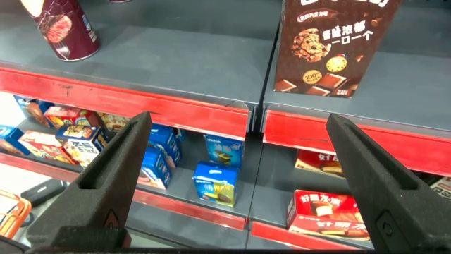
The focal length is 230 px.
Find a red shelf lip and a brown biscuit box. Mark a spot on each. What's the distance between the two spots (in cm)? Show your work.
Red shelf lip: pixel (210, 118), depth ≈ 29.4 cm
Brown biscuit box: pixel (332, 29), depth ≈ 21.6 cm
Offset in the image plane ≈ 14.6 cm
Depth offset = 29.4 - 21.6 = 7.8 cm
Straight-line distance = sqrt(offset in the image plane^2 + depth offset^2) = sqrt(14.6^2 + 7.8^2) = 16.6 cm
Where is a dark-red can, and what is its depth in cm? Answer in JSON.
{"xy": [65, 27], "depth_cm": 31.5}
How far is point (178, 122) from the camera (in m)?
0.308
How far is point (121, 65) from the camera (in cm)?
33.4
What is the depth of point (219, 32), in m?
0.382
